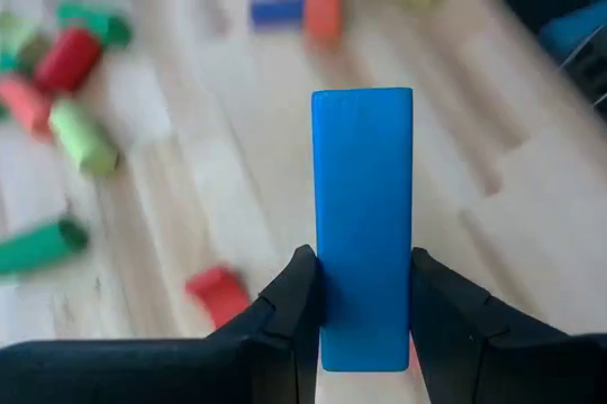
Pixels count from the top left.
A gripper sweeps horizontally across the image from the right edge to the left edge. Which does it pass first, the blue bar block at column 362, row 117 or the orange bar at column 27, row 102? Answer: The blue bar block
Would the orange bar have to move leftward in the picture to reach its centre? Answer: No
If the gripper traveled in a straight line from the camera to each object, which trip would be longer, the orange bar or the blue bar block at column 362, row 117? Answer: The orange bar
If a cord tied at the lens exactly reached the orange bar, would it be too short for the blue bar block at column 362, row 117? Answer: No
